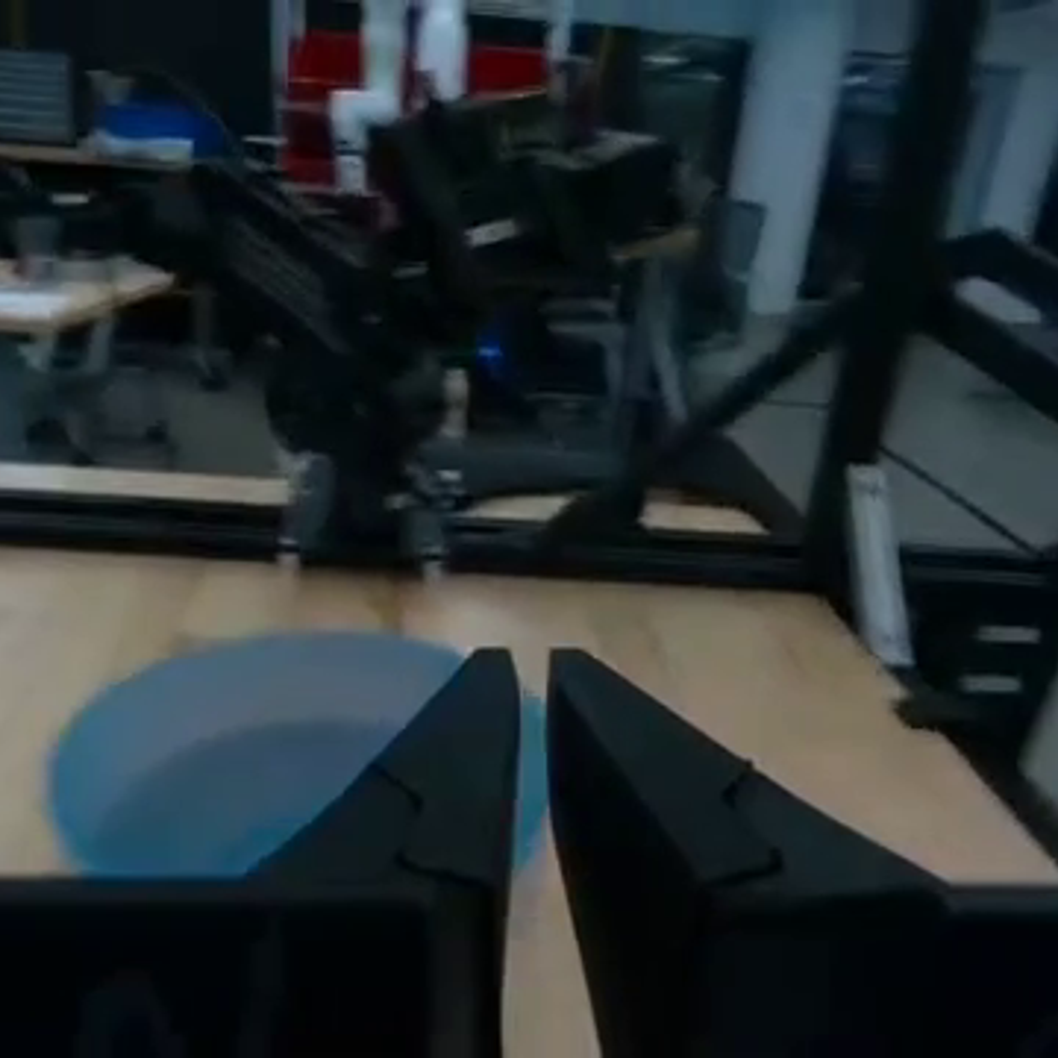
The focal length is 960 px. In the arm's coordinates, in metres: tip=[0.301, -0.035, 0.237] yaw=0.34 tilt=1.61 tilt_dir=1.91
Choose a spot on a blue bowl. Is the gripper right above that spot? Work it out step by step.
Blue bowl: pixel (248, 771)
Spot straight below the gripper: below the picture
Error right in the picture ≈ -0.081 m
Error up in the picture ≈ 0.239 m
Picture right, in the arm's axes = (cos(yaw), sin(yaw)) = (cos(0.34), sin(0.34)) = (0.943, 0.333)
Picture up, in the arm's axes = (-sin(yaw), cos(yaw)) = (-0.333, 0.943)
Move = error right × picture right + error up × picture up = -0.081 × (0.943, 0.333) + 0.239 × (-0.333, 0.943) = (-0.156, 0.198) m
New position = tip + move = (0.301, -0.035) + (-0.156, 0.198) = (0.145, 0.163) m
Length of the move = √((-0.156)² + 0.198²) = 0.252 m
Lined up (within 0.02 m)? 0.252 ≥ 0.02, so no
